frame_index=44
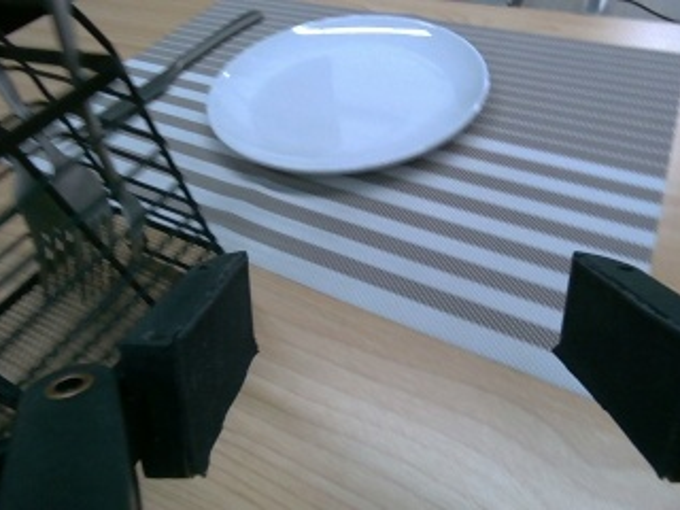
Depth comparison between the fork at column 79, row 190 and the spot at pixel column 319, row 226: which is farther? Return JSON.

{"value": "spot at pixel column 319, row 226"}

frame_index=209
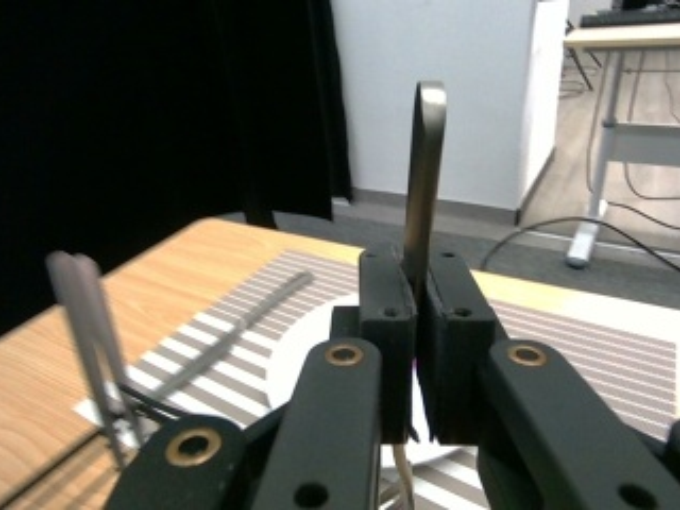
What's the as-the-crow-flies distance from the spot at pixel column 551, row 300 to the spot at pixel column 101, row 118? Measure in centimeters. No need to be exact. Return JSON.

{"value_cm": 116}

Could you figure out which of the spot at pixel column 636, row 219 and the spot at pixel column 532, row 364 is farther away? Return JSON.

{"value": "spot at pixel column 636, row 219"}

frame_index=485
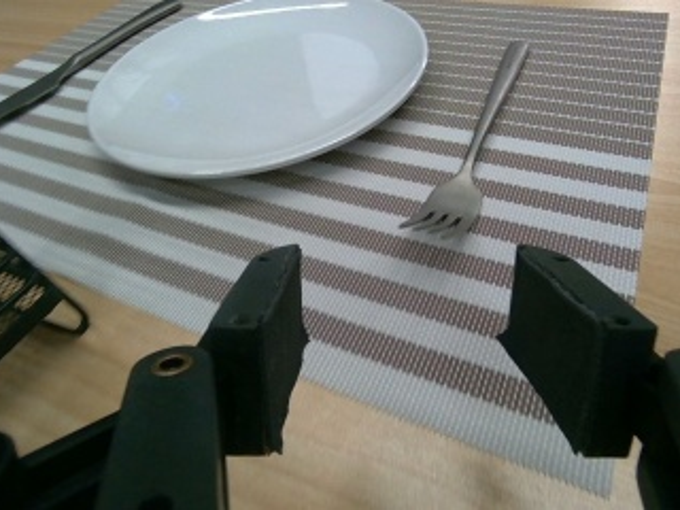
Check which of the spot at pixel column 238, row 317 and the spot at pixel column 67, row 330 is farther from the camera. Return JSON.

{"value": "spot at pixel column 67, row 330"}

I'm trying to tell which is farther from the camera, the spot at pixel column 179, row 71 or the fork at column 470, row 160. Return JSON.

{"value": "spot at pixel column 179, row 71"}

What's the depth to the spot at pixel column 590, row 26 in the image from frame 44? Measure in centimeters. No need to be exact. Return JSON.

{"value_cm": 37}

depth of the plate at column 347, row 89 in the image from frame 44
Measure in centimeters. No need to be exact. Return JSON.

{"value_cm": 35}

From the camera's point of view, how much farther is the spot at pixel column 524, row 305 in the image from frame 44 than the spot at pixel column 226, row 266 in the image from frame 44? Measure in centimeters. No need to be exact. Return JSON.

{"value_cm": 12}

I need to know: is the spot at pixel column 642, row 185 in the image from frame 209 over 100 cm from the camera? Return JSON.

{"value": true}

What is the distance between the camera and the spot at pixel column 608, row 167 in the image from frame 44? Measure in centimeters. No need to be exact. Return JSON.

{"value_cm": 27}

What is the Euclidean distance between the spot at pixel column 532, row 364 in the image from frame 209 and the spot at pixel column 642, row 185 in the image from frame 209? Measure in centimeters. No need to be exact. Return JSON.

{"value_cm": 234}

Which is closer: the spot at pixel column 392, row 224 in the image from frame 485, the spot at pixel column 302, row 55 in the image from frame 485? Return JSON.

{"value": "spot at pixel column 392, row 224 in the image from frame 485"}

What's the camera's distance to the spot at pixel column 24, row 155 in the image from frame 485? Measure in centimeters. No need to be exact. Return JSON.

{"value_cm": 29}

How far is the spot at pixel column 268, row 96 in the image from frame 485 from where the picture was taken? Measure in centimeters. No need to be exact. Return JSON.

{"value_cm": 28}

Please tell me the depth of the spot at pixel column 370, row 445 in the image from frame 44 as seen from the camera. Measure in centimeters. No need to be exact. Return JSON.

{"value_cm": 19}

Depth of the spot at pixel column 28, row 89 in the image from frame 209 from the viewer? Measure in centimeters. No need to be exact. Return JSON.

{"value_cm": 104}

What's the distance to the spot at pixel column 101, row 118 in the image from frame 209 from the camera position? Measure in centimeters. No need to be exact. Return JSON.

{"value_cm": 119}

